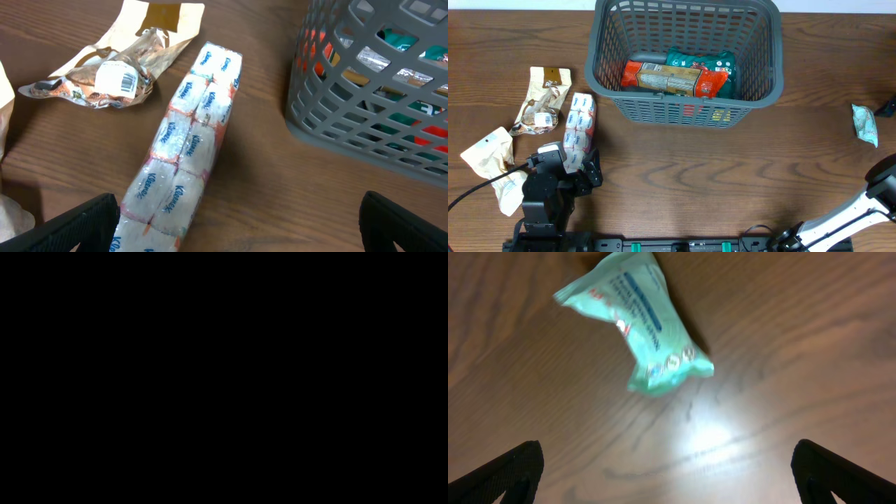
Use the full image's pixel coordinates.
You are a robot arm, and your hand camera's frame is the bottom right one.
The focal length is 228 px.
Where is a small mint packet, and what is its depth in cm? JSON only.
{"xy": [640, 329], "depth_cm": 16.7}
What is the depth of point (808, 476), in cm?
8.2
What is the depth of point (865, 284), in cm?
18.8
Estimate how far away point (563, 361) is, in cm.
23.2
